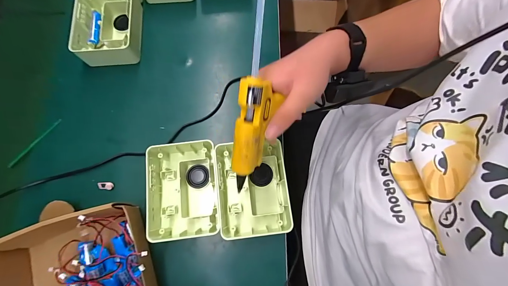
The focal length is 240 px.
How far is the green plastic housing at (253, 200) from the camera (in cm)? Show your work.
Endpoints: (232, 142), (232, 240)
True span ≈ 15.4 cm
Span in pixels = 240 − 142 = 98 px
Distance = focal length × true span / span in pixels = 240 × 15.4 / 98 = 37.7 cm
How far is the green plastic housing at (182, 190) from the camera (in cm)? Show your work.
Endpoints: (181, 142), (181, 239)
True span ≈ 15.4 cm
Span in pixels = 239 − 142 = 97 px
Distance = focal length × true span / span in pixels = 240 × 15.4 / 97 = 38.1 cm
